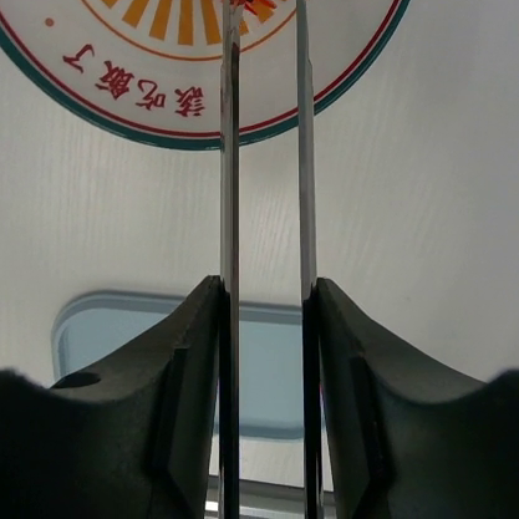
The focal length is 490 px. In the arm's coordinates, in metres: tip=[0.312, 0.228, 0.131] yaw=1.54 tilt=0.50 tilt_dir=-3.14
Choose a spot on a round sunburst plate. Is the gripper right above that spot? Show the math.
Round sunburst plate: at (103, 14)
Spot straight below the gripper: (274, 180)
Gap right in the picture ≈ -0.078 m
Gap up in the picture ≈ 0.083 m
Picture right, in the arm's axes = (cos(yaw), sin(yaw)) = (cos(1.54), sin(1.54)) = (0.031, 1.000)
Picture up, in the arm's axes = (-sin(yaw), cos(yaw)) = (-1.000, 0.031)
Move = gap right × picture right + gap up × picture up = -0.078 × (0.031, 1.000) + 0.083 × (-1.000, 0.031) = (-0.085, -0.075) m
New position = tip + move = (0.312, 0.228) + (-0.085, -0.075) = (0.227, 0.153) m
Distance to move = √((-0.085)² + (-0.075)²) = 0.113 m
Lined up (within 0.02 m)? 0.113 ≥ 0.02, so no
